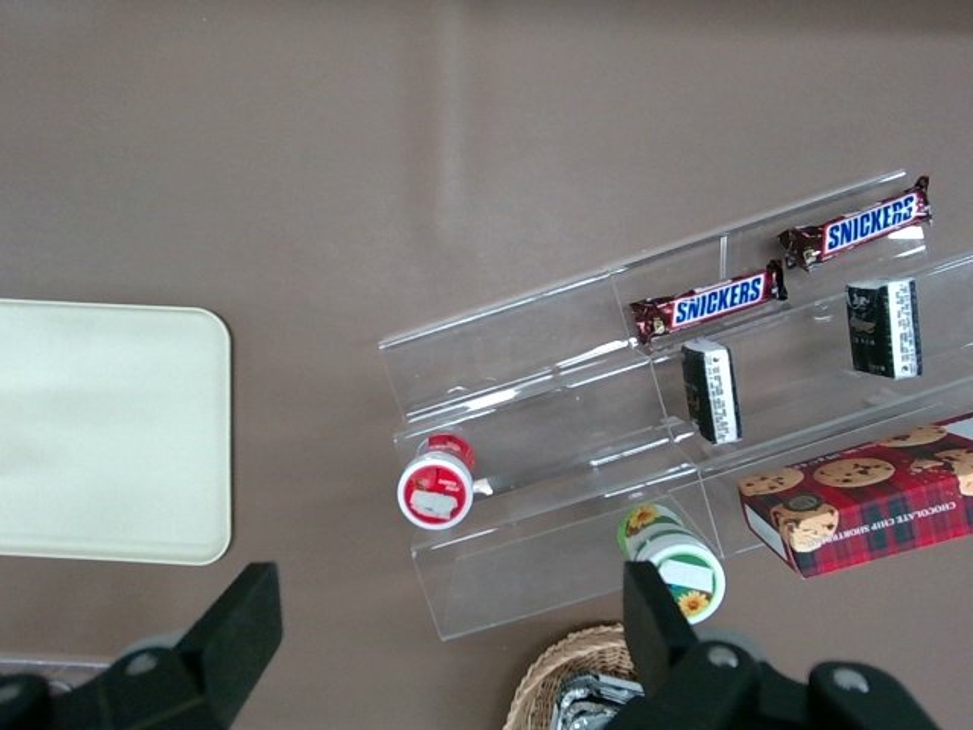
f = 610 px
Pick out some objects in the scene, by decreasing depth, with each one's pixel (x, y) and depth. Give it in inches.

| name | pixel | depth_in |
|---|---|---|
| clear plastic organizer | [570, 423] | 23.1 |
| wicker basket | [602, 648] | 22.9 |
| silver foil packet | [589, 700] | 22.3 |
| Snickers candy bar | [654, 317] | 19.7 |
| small black box | [707, 365] | 17.1 |
| small black box | [884, 329] | 16.7 |
| white red-lid jar | [435, 488] | 16.5 |
| white green-label jar | [695, 577] | 13.3 |

